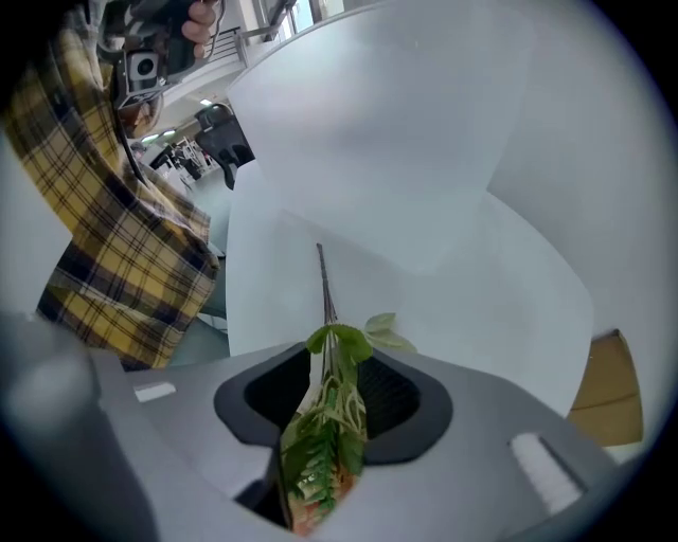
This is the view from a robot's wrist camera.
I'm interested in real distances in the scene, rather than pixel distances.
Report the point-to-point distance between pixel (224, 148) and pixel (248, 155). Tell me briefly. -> About 23 cm, straight-line.
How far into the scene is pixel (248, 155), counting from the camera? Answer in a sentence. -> The depth is 110 cm.
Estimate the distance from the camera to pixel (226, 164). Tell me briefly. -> Estimated at 110 cm.
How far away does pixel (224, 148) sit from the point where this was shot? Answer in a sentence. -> Pixel (224, 148) sits about 100 cm away.
